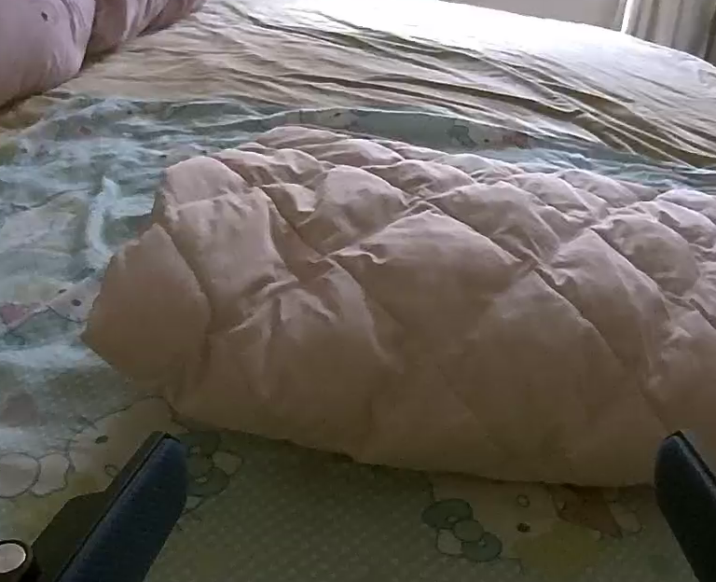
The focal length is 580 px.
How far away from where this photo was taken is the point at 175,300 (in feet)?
0.794

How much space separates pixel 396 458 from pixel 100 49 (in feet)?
3.252

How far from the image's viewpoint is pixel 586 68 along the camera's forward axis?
1097mm

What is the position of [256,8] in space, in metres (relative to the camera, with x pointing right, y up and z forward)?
(-0.277, 0.726, 1.350)

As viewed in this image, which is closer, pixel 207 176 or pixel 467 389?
pixel 467 389

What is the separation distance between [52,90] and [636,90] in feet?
3.561

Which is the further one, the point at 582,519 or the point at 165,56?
the point at 165,56

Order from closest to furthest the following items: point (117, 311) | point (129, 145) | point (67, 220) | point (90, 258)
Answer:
point (117, 311)
point (90, 258)
point (67, 220)
point (129, 145)

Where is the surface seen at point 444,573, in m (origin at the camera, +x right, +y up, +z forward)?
(0.038, -0.133, 0.245)

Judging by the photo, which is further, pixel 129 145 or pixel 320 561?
pixel 129 145

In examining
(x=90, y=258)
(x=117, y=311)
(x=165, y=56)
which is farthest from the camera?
(x=165, y=56)

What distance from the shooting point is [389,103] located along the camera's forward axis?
31.00 inches

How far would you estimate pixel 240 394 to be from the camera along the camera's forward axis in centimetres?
24.5

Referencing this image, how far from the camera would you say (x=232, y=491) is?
276mm

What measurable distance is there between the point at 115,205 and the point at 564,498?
1.563 ft

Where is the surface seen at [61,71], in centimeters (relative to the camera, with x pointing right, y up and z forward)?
(-49.5, 35.2, 80.3)

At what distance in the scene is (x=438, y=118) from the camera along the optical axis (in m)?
0.693

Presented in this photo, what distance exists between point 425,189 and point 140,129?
0.501m

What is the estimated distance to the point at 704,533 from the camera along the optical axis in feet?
0.263

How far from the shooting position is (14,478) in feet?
0.844

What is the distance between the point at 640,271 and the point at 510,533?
0.163m

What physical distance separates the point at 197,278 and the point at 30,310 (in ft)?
0.735

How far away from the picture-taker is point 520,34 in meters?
1.316
